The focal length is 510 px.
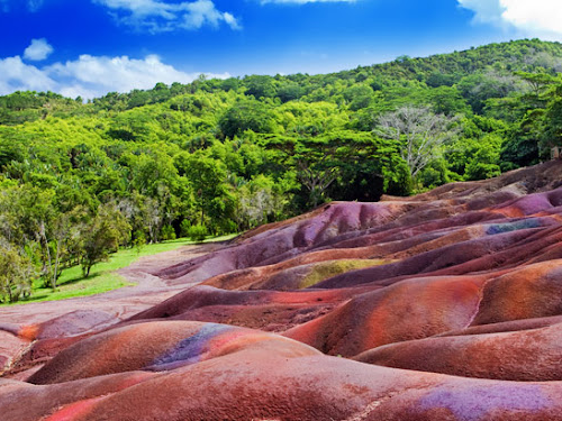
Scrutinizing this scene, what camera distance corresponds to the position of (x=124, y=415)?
23.0ft

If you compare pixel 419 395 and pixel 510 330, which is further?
pixel 510 330

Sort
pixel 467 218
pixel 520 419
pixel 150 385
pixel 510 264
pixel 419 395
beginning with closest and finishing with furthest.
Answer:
1. pixel 520 419
2. pixel 419 395
3. pixel 150 385
4. pixel 510 264
5. pixel 467 218

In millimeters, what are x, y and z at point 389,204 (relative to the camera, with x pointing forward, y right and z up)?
(46814, 10017, 521)

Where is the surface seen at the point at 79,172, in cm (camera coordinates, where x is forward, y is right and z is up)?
(8008, -3067, 583)

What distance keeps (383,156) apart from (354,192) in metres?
5.87

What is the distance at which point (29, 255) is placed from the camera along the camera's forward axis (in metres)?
43.7

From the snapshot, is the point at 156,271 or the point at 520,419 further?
the point at 156,271

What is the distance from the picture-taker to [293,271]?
2816cm

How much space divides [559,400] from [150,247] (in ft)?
189

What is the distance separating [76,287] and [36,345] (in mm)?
19351

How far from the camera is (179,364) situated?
34.9 ft

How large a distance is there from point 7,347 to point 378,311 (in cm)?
1684

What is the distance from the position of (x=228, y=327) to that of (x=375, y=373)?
607 centimetres

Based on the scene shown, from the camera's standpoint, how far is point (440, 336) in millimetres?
11406

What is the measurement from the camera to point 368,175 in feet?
188

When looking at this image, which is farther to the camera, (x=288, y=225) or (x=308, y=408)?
(x=288, y=225)

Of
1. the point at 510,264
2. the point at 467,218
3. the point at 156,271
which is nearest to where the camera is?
the point at 510,264

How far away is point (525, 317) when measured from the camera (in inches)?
490

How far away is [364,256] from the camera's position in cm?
3076

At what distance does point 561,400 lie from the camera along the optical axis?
539 cm

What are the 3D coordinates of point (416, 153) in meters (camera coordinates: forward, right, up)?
(70.28, 18.83, 7.97)

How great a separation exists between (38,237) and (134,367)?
34.0m
